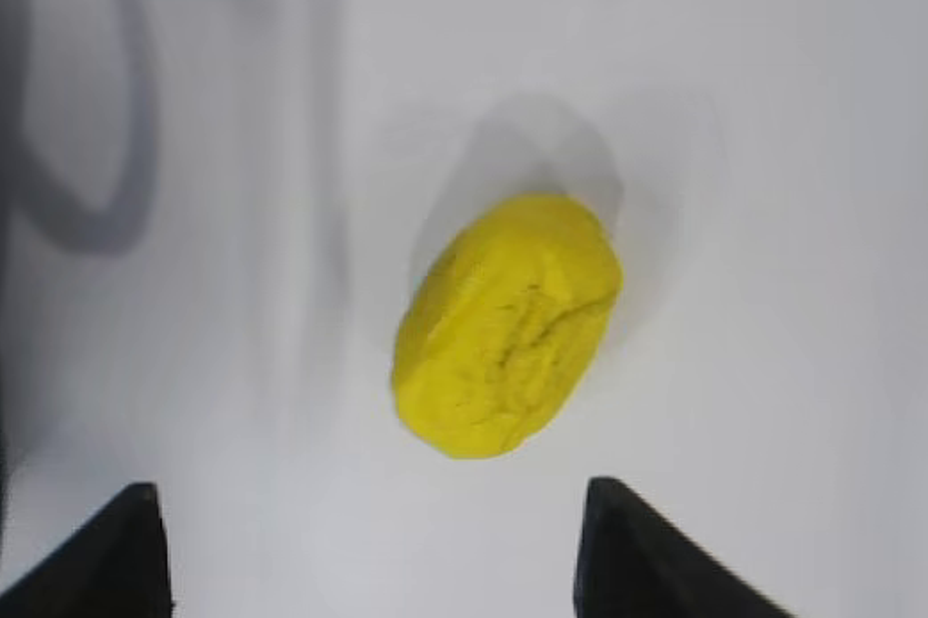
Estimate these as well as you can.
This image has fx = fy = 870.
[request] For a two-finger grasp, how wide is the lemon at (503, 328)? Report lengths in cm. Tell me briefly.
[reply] A gripper closing on the lemon at (503, 328) needs an opening of about 5.2 cm.
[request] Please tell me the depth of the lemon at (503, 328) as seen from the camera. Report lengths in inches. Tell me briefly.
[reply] From where the picture was taken, the lemon at (503, 328) is about 8.6 in away.
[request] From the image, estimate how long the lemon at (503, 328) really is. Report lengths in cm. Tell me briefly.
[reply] The true length of the lemon at (503, 328), not its pixel size, is 7.5 cm.
